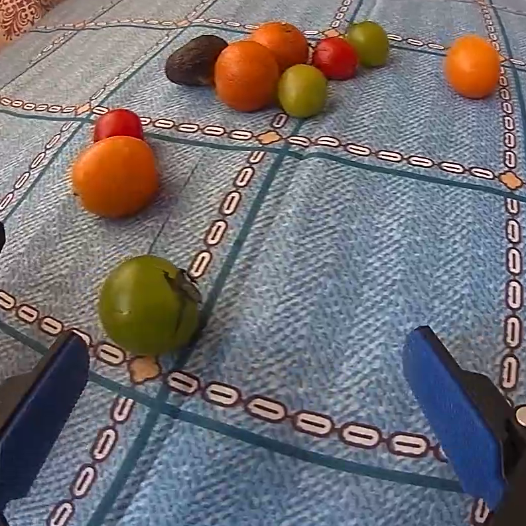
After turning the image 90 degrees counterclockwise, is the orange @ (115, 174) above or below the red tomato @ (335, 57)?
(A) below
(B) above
A
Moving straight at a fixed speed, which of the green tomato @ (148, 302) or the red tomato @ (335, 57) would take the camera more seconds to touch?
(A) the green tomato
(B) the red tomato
B
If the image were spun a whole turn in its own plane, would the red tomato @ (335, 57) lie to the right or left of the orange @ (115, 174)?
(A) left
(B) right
B
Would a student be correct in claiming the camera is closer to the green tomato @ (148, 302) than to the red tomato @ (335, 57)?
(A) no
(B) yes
B
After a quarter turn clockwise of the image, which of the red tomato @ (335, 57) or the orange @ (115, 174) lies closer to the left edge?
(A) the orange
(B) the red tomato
A
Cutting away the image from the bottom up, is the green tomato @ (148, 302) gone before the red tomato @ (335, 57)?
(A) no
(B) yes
B
